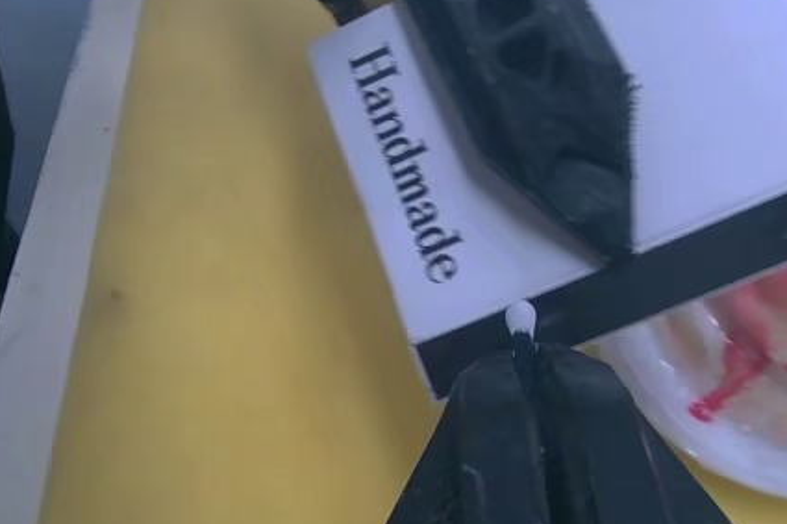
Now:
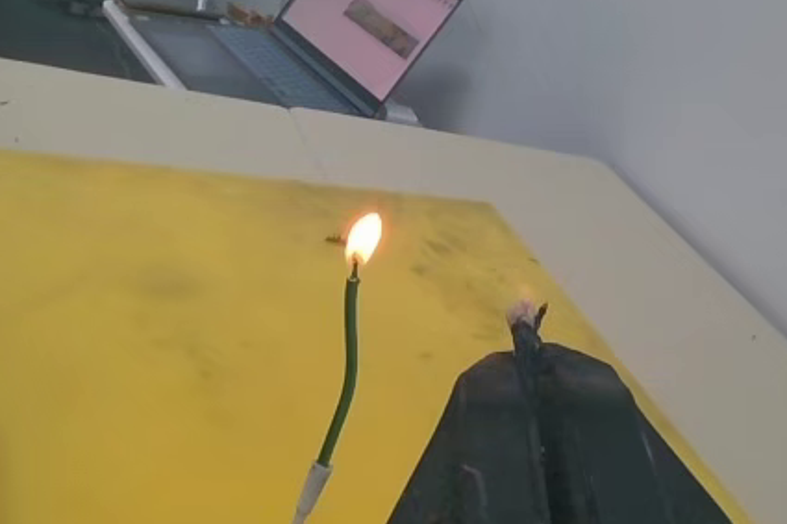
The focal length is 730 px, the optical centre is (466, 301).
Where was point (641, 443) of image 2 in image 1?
on the gripper
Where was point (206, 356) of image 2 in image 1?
hidden
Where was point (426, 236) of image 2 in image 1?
out of view
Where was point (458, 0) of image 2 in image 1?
out of view
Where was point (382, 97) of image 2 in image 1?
out of view
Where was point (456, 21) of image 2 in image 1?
out of view
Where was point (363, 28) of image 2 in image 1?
out of view
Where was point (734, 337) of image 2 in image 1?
out of view
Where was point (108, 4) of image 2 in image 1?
out of view
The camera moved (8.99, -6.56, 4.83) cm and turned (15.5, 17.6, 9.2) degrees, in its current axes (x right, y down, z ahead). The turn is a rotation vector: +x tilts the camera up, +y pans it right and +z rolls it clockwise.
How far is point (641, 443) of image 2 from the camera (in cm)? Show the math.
Same point in image 1: it moves with the camera, so can't triangulate
Depth by eye: about 7.3 cm
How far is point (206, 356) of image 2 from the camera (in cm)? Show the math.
Same point in image 1: hidden, so can't triangulate
Depth by eye: about 34.0 cm
